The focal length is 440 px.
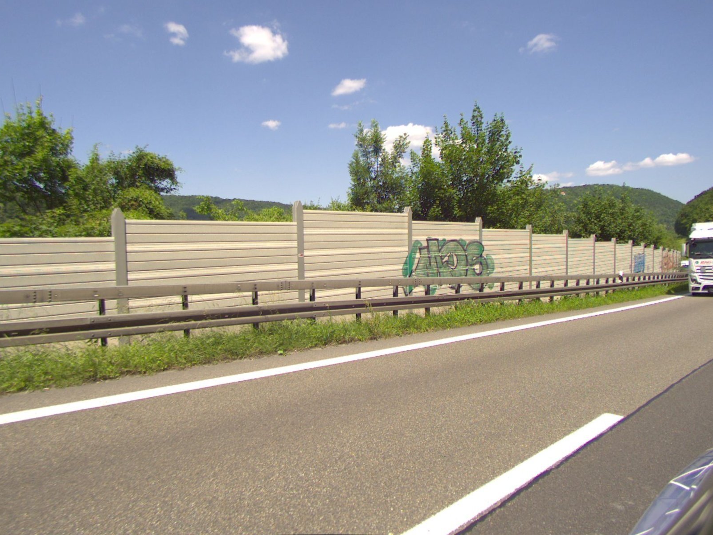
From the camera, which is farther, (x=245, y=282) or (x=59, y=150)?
(x=59, y=150)

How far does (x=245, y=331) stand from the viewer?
788 cm

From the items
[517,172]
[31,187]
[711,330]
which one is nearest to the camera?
[711,330]

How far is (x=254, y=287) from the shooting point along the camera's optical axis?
8.24 m

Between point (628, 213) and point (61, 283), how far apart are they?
1588 inches

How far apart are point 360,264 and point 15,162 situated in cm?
1028

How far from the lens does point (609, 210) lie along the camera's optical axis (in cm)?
3743

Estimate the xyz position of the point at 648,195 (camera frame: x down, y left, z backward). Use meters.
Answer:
(-5.50, -22.93, -36.36)

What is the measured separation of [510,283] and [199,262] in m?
12.7

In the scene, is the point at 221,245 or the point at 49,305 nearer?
the point at 49,305

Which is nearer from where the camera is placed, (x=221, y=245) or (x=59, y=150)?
(x=221, y=245)

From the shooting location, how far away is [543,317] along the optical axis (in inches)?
517

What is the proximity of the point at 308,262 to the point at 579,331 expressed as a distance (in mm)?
6398

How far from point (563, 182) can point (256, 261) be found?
79.8 ft

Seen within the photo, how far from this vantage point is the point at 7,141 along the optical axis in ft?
39.7

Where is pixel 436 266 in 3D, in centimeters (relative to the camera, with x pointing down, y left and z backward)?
(-2, -251, -1415)

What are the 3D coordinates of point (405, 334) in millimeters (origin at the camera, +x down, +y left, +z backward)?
(1387, -1052, -9698)

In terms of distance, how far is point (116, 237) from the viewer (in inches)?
302

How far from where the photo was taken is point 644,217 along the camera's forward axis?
36.9 m

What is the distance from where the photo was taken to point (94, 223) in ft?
32.8

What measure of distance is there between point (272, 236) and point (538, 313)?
9.02m

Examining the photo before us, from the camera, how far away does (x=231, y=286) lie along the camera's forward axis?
30.4 feet

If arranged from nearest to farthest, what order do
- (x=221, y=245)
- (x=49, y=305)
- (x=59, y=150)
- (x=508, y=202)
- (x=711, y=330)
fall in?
(x=49, y=305), (x=221, y=245), (x=711, y=330), (x=59, y=150), (x=508, y=202)
